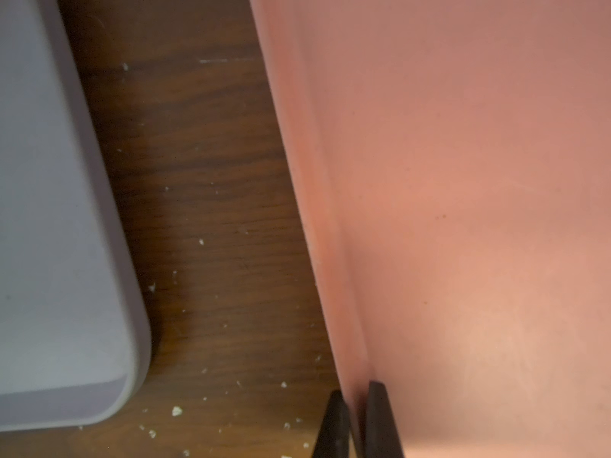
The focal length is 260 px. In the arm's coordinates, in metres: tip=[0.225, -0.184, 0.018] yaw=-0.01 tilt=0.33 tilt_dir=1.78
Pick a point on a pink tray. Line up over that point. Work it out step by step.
Pink tray: at (530, 199)
Going straight down, the gripper lands at: (341, 381)
Gap right in the picture ≈ 0.061 m
Gap up in the picture ≈ 0.063 m
Picture right, in the arm's axes = (cos(yaw), sin(yaw)) = (cos(-0.01), sin(-0.01)) = (1.000, -0.010)
Picture up, in the arm's axes = (-sin(yaw), cos(yaw)) = (0.010, 1.000)
Move = gap right * picture right + gap up * picture up = 0.061 * (1.000, -0.010) + 0.063 * (0.010, 1.000) = (0.062, 0.062) m
Goal = tip + move = (0.225, -0.184) + (0.062, 0.062) = (0.287, -0.122) m
Length of the move = sqrt(0.062^2 + 0.062^2) = 0.088 m
Lined up before the move (within 0.02 m)? 0.088 >= 0.02, so no
